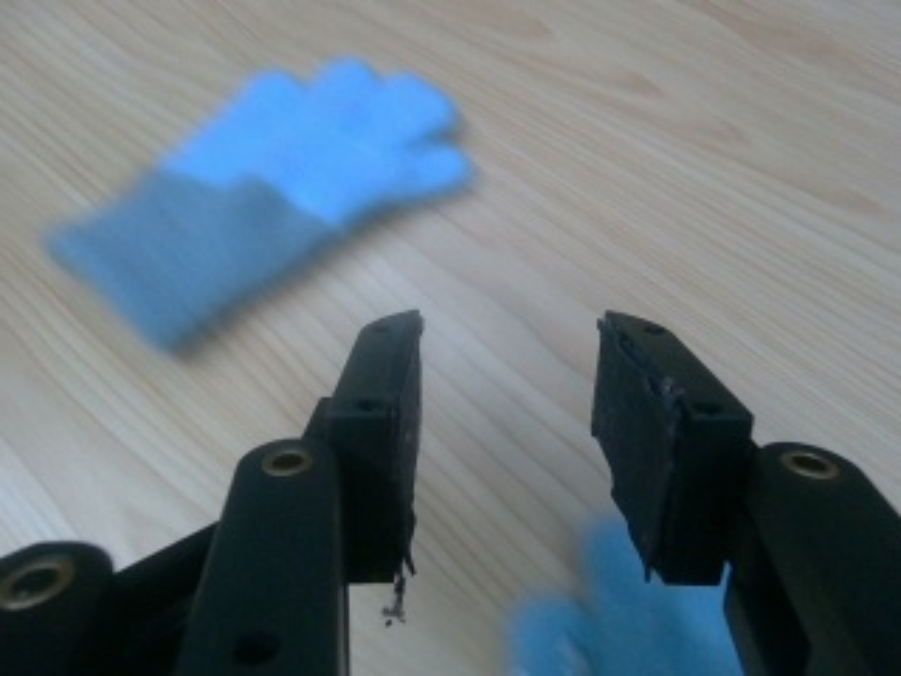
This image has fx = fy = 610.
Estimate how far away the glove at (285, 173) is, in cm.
20.1
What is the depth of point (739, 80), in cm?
23.1
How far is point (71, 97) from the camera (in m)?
0.228
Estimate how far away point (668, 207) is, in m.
0.204
